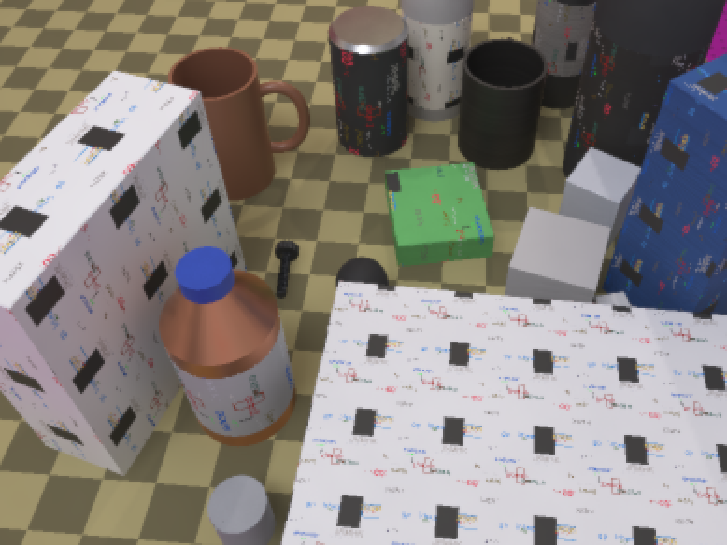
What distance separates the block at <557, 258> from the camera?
About 51.5 centimetres.

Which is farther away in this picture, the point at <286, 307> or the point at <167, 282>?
The point at <286, 307>.

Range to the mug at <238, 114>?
About 57.9 centimetres.

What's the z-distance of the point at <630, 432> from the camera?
About 43.8 centimetres.

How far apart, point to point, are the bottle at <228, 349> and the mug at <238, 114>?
About 22.7 centimetres.

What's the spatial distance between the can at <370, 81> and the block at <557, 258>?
About 21.4 centimetres.

